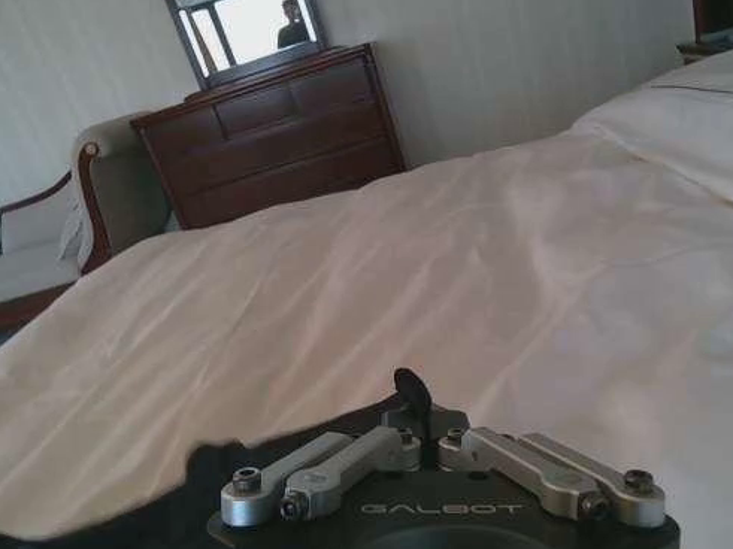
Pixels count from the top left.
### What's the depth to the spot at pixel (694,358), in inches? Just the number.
16.5

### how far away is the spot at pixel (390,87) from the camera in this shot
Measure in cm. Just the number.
306.7

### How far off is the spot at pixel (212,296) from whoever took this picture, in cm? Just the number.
86.7

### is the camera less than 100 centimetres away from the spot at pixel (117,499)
yes

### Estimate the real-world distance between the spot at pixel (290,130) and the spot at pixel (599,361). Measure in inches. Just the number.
95.2

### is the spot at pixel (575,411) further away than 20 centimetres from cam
yes

